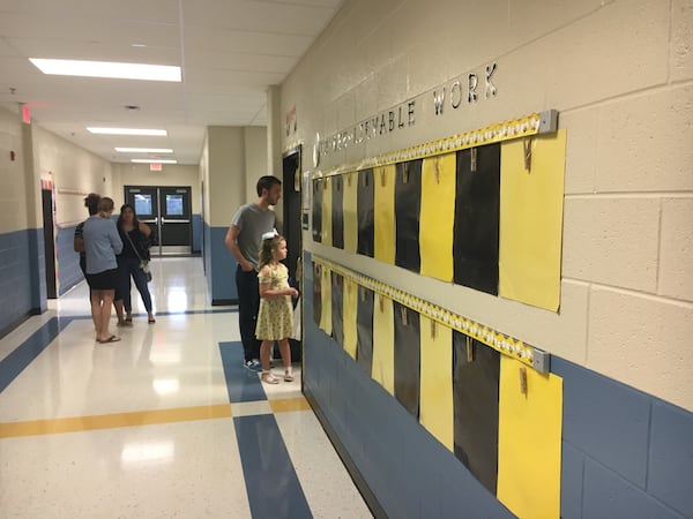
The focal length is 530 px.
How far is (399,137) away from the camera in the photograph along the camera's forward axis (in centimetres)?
209

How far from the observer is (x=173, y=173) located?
50.2ft

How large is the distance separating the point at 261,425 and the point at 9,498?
1.35 m

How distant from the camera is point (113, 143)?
9.92 m

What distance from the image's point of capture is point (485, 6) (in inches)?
58.0

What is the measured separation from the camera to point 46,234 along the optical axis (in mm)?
7758

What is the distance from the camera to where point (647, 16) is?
95 centimetres

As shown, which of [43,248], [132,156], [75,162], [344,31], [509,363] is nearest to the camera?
[509,363]

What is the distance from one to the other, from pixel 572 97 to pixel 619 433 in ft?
2.28

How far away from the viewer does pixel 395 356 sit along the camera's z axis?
2.14 meters

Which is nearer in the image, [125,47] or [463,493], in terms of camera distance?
[463,493]

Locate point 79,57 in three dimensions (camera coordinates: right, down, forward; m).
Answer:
(-1.99, -1.51, 3.95)

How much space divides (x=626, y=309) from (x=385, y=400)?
1.44 m

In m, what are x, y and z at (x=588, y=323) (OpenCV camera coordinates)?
(0.51, 0.13, 1.12)

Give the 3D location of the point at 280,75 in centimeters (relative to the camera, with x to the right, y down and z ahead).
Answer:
(-56, -157, 452)

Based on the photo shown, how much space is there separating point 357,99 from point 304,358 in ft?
6.79

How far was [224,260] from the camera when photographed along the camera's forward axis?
7480 mm

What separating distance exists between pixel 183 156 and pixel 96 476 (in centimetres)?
1068

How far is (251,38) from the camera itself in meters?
3.54

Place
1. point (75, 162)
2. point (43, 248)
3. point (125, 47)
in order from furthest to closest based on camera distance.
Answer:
point (75, 162)
point (43, 248)
point (125, 47)

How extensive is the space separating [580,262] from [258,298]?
11.5ft
